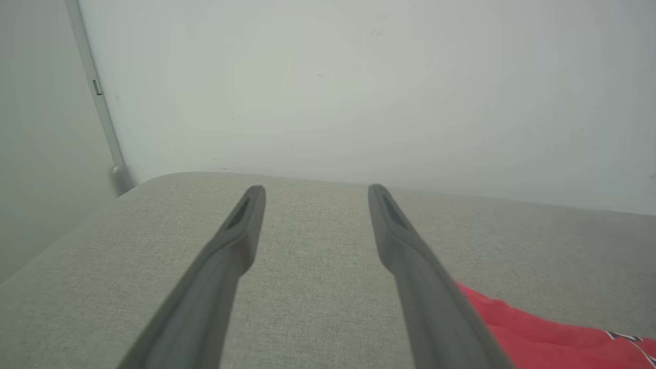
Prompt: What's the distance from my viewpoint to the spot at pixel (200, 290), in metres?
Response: About 0.062 metres from the camera.

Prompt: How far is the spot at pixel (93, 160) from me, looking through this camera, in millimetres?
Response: Looks like 648 millimetres.

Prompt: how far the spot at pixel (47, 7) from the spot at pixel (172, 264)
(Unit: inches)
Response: Best guess: 24.7 inches.

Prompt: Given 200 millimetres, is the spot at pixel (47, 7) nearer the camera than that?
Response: No.

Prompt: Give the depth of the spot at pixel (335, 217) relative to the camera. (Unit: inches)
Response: 14.5 inches.

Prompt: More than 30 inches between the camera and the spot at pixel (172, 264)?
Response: No.

